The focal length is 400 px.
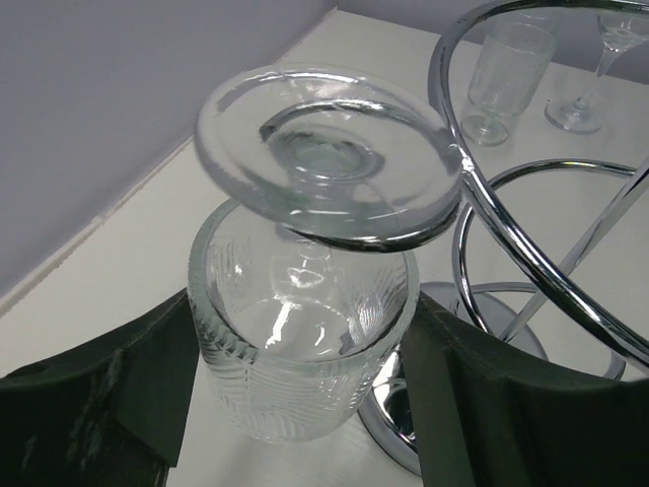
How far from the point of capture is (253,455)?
0.853 feet

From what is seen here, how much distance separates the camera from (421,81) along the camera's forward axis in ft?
1.785

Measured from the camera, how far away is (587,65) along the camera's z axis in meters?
0.596

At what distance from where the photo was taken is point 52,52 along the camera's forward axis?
0.290 metres

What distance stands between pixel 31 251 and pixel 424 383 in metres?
0.362

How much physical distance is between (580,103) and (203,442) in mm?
577

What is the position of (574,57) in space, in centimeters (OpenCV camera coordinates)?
(37.6, -29.0, 59.7)

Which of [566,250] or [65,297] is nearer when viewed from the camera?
[65,297]

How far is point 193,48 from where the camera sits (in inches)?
16.40

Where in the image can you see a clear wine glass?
(304, 345)

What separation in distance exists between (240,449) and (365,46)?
570 mm

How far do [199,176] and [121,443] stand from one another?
369mm

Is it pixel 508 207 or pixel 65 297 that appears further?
pixel 508 207

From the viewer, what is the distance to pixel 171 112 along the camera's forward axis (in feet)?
1.393

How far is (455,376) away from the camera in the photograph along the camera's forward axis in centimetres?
8.3

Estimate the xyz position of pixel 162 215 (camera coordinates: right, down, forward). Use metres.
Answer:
(-0.159, -0.032, 0.383)

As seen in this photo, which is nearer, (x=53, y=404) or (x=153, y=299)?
(x=53, y=404)

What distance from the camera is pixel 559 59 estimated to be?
607 mm
